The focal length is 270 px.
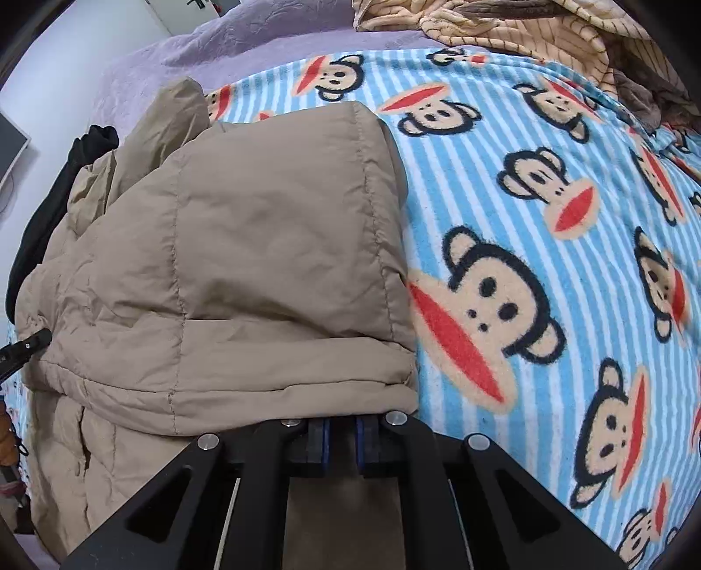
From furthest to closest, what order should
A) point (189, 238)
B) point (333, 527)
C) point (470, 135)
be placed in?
point (470, 135)
point (189, 238)
point (333, 527)

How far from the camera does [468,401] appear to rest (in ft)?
0.342

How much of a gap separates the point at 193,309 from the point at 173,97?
0.200 m

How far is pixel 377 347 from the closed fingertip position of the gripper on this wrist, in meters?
0.038

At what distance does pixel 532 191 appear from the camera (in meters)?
0.130

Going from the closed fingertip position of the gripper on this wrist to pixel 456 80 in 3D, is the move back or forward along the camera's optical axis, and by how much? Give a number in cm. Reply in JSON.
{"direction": "forward", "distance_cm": 4.3}

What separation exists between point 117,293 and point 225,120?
8.83 inches

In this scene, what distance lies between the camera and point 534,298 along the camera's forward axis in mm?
110

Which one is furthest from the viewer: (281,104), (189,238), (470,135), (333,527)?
(281,104)

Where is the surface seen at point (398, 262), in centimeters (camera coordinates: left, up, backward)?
(-2.1, 1.4, -10.3)

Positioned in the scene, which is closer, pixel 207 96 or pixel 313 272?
pixel 313 272

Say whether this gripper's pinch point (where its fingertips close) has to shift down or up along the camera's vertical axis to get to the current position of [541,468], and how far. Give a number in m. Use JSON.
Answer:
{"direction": "down", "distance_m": 0.045}

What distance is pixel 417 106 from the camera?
178 millimetres

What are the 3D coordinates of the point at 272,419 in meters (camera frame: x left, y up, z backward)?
(0.024, -0.040, -0.079)

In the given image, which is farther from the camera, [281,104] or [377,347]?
[281,104]

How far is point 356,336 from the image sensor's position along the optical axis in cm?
10.1

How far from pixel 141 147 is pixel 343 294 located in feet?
0.715

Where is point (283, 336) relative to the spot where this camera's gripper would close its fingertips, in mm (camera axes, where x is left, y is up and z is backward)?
(25, 21, 29)

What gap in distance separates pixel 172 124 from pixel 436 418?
272 millimetres

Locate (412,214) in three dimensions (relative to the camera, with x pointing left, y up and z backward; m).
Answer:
(-0.037, 0.046, -0.141)

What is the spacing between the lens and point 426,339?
0.119 metres

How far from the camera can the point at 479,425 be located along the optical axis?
3.91 inches

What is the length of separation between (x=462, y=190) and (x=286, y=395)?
0.470 feet

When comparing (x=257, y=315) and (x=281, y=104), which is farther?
(x=281, y=104)

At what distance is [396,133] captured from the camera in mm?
168

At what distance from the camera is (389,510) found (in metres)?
0.081

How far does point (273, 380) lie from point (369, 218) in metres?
0.072
